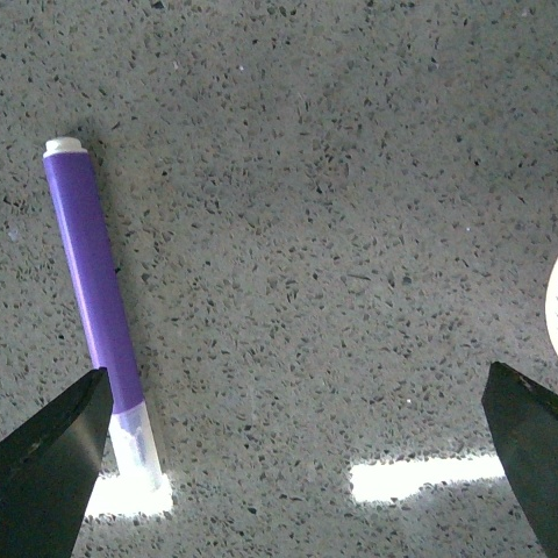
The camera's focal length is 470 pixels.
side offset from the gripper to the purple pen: 0.062 m left
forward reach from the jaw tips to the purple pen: 0.062 m
